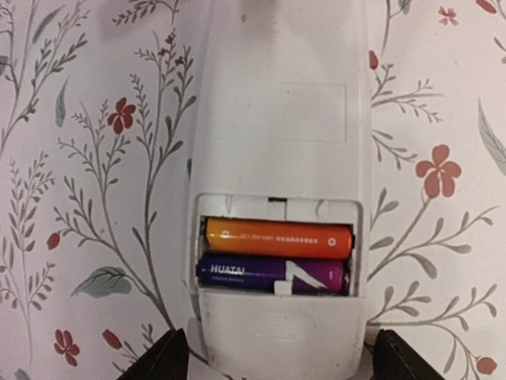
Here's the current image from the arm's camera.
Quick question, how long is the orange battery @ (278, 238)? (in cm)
It measures roughly 4.2 centimetres.
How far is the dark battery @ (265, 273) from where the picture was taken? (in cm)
About 8.8 centimetres.
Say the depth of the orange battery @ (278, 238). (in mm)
87 millimetres, roughly.
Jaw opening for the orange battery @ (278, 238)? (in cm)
roughly 1.0 centimetres
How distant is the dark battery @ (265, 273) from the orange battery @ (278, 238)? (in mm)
Roughly 11 millimetres in a straight line.
